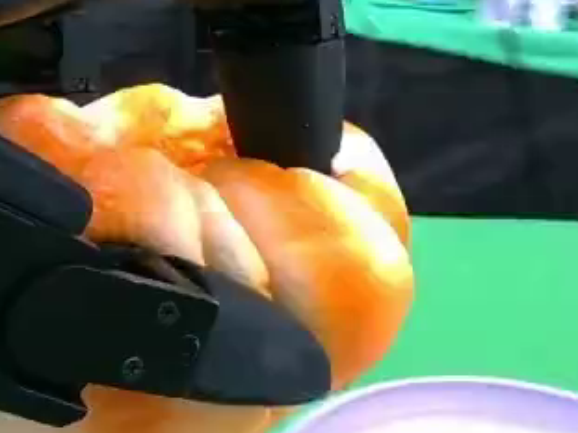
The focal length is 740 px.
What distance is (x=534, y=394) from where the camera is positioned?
29.2 centimetres

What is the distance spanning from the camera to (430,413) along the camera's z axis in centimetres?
28.6

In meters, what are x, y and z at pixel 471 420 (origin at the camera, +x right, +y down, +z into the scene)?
(0.068, 0.077, 0.289)

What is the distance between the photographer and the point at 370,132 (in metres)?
0.96

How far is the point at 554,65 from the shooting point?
3.100 ft

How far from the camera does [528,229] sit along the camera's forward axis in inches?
20.69

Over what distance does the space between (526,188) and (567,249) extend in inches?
20.61

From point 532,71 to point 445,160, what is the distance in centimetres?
15.8

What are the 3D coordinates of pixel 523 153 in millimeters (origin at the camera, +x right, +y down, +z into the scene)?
(306, -85, 987)

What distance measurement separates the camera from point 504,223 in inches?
20.91

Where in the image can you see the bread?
(277, 246)

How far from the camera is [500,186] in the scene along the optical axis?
1001 mm

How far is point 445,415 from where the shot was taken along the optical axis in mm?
287
